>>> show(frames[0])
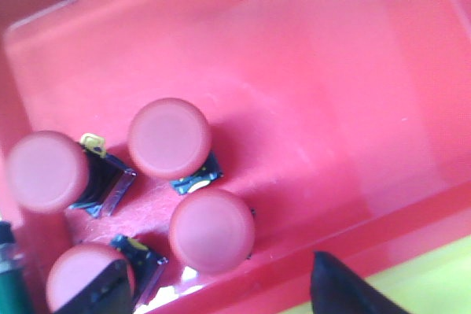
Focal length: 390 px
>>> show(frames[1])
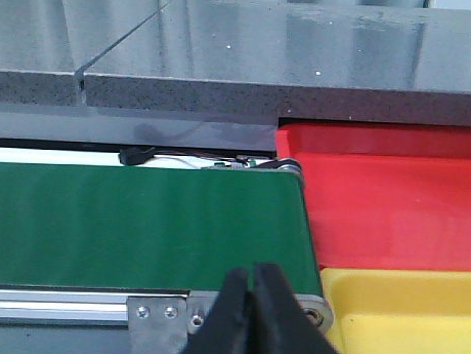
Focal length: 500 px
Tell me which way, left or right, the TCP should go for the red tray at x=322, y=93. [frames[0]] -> Right, judging by the image.
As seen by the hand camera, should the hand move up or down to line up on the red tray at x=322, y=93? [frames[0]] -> Move up in the image.
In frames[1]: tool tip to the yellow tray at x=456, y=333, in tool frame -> 0.139 meters to the right, 0.159 meters down and 0.191 meters forward to get there.
